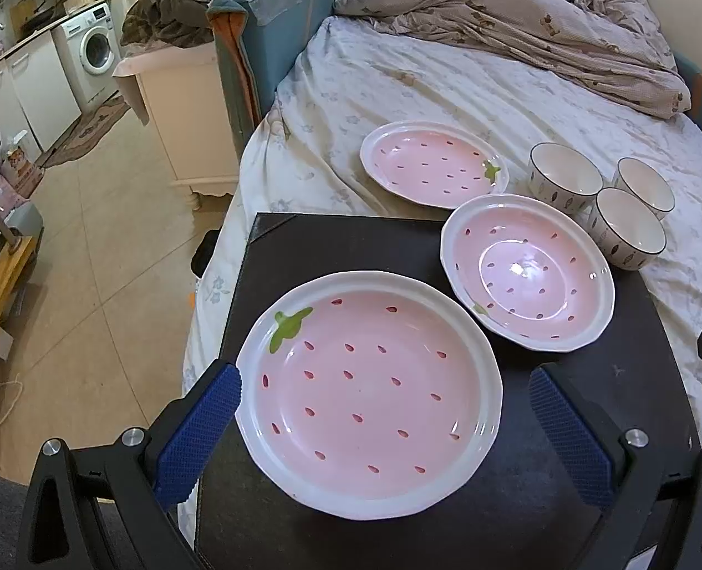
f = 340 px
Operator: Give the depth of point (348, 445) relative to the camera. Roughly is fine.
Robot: Approx. 23 centimetres.
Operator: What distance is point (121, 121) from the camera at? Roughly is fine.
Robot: Approx. 156 centimetres.
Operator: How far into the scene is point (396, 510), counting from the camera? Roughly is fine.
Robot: Approx. 18 centimetres.
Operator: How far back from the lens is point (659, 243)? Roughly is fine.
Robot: Approx. 29 centimetres.
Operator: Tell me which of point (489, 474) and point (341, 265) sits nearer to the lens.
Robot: Point (489, 474).
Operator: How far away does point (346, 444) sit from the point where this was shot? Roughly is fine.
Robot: Approx. 23 centimetres.
